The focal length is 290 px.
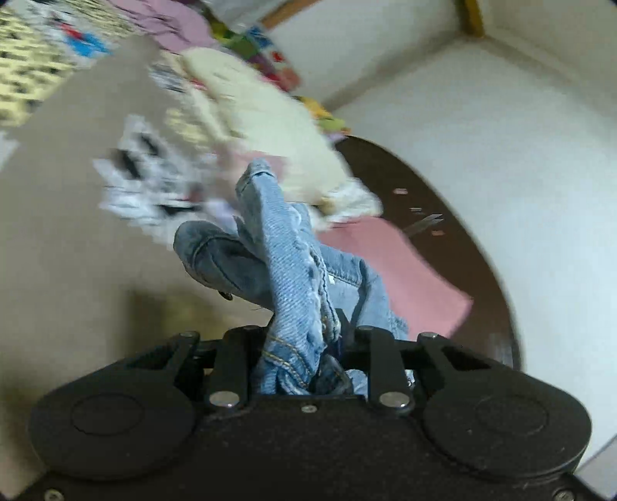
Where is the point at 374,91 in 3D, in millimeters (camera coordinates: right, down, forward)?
(440, -1076, 1737)

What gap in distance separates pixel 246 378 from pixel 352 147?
61.73 inches

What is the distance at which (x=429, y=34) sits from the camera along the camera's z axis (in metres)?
1.571

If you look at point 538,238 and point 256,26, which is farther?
point 256,26

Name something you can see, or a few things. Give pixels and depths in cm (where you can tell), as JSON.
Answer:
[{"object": "pink folded cloth", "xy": [405, 270], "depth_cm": 95.5}, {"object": "dark wooden headboard", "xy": [455, 231], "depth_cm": 107.6}, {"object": "patterned blanket", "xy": [29, 71]}]

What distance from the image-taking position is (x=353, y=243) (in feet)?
3.267

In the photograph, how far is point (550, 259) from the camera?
34.10 inches

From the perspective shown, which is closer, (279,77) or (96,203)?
(96,203)

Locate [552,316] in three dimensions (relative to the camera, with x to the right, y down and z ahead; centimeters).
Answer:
(93.2, 26.6, 78.9)

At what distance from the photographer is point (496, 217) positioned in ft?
3.471

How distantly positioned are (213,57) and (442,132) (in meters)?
1.193

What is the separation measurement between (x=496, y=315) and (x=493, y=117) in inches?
42.34

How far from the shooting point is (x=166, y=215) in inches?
15.89

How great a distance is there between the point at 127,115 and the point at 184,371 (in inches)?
21.95

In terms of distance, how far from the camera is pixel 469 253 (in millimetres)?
1010

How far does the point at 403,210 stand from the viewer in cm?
118.6

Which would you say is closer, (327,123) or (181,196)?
(181,196)

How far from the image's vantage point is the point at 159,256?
0.344 metres
